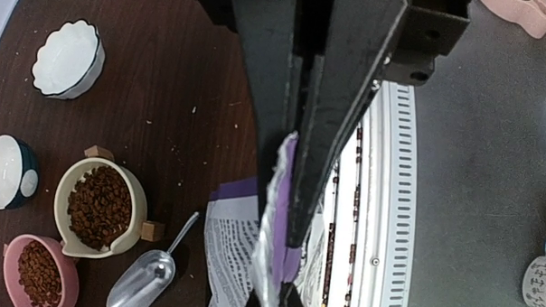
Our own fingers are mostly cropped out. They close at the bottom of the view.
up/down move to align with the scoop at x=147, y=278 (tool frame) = 8.0 inches down
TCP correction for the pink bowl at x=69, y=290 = 10.5 inches to the left; 8.6 inches down
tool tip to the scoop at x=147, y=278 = 11.9 inches
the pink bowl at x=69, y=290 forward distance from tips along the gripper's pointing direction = 5.1 inches
